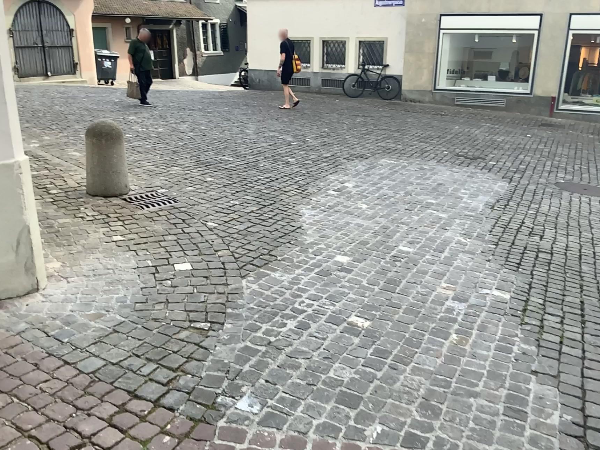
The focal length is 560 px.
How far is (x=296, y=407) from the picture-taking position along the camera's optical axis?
233 cm

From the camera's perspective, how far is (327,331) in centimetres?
300

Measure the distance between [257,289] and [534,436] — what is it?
5.74 feet

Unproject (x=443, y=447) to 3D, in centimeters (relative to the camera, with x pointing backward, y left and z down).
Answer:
(-216, -55, 86)

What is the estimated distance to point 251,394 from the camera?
2400 millimetres

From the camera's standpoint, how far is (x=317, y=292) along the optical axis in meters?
3.48

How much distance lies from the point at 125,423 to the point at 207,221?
265 cm

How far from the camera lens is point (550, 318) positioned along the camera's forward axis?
3.45 metres

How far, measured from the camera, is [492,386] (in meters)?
2.62

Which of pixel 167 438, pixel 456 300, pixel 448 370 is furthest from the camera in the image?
pixel 456 300

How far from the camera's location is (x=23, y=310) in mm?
2958

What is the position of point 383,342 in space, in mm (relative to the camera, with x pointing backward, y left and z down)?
(-2948, -438, 618)

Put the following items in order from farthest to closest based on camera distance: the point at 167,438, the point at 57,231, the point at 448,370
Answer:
the point at 57,231 > the point at 448,370 > the point at 167,438

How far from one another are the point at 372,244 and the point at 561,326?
1.54 metres

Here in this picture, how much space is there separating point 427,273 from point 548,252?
1.43 meters

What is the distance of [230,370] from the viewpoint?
2.56m

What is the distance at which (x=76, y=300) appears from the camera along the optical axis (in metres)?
3.12

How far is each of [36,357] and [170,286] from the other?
0.98 m

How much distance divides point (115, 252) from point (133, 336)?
1.22 m

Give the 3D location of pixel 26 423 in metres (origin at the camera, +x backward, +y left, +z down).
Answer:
(-2.10, 1.04, 0.76)

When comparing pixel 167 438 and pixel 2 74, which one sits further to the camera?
pixel 2 74

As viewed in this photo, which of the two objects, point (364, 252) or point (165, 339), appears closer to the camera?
point (165, 339)
